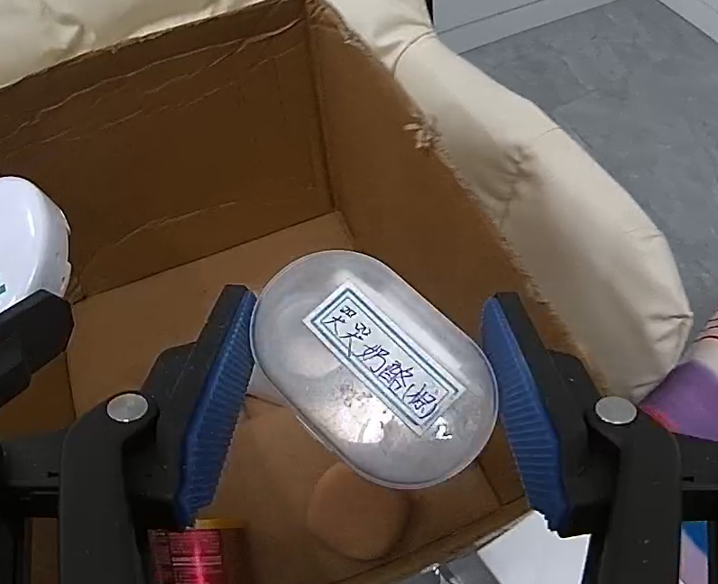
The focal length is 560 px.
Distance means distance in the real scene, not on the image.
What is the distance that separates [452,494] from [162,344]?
24.3 centimetres

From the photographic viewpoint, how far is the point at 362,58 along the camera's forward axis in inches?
10.32

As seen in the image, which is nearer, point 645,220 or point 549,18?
point 645,220

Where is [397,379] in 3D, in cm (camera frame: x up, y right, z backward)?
(-1.8, 0.8, -11.5)

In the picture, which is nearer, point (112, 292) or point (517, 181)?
point (517, 181)

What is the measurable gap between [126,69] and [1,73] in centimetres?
18.1

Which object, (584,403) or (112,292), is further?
(112,292)

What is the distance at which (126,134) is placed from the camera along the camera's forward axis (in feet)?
1.106

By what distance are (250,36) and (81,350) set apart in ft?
0.942

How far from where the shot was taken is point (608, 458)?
76mm

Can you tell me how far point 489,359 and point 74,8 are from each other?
1.506 ft

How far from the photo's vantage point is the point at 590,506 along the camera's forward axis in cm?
7.0

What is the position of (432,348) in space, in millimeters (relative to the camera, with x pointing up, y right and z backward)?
(-12, 15, -116)

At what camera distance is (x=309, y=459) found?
374mm

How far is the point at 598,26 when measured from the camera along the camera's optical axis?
1.208 m

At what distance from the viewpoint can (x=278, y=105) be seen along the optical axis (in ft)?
1.196

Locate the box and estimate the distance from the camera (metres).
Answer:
(146,151), 0.356 metres

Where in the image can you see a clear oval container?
(376, 372)

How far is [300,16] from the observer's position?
30.7cm
